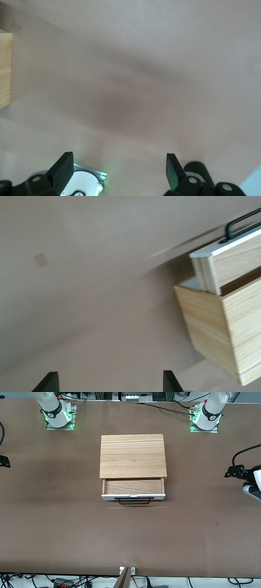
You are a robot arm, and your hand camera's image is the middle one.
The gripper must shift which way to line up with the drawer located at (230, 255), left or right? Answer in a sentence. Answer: With respect to the fingers, the drawer located at (230, 255) is located on the right.
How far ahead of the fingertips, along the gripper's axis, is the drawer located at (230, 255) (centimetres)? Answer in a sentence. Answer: Along the tool axis, the drawer located at (230, 255) sits beyond the tool tip by 24.7 centimetres.
